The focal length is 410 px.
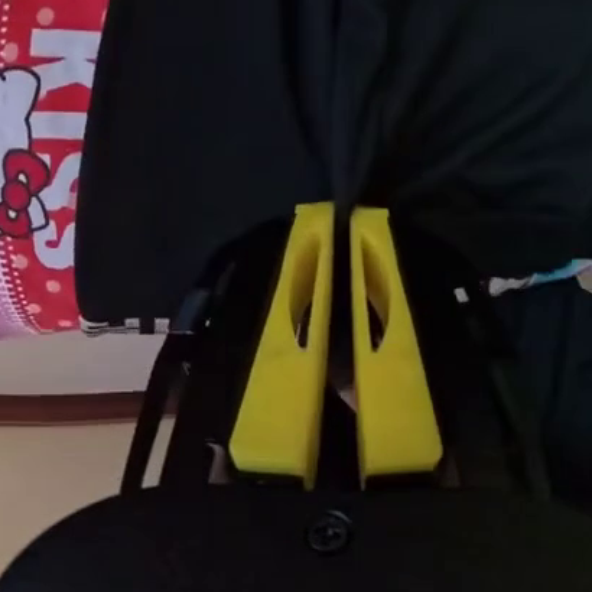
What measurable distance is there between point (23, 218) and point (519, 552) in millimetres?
195

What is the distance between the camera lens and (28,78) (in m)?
0.125

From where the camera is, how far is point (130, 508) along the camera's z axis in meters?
0.057

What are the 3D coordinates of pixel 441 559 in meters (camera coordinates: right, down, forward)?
(0.018, 0.037, 0.048)

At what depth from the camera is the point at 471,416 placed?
0.069 m

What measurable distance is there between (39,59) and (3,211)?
6.5 centimetres

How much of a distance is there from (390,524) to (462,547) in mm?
11

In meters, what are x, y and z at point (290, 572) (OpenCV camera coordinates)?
(-0.002, 0.037, 0.049)

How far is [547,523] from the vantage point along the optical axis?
0.160ft

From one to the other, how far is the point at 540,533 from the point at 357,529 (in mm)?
26

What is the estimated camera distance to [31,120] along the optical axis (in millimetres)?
134

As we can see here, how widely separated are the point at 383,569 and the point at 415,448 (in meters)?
0.023

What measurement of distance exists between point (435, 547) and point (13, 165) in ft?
0.601

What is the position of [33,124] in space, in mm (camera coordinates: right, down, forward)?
(-107, -62, 135)

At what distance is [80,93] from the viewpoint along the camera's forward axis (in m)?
0.135

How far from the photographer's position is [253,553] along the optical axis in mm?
51

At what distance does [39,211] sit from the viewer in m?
0.155

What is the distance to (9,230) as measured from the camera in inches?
6.13
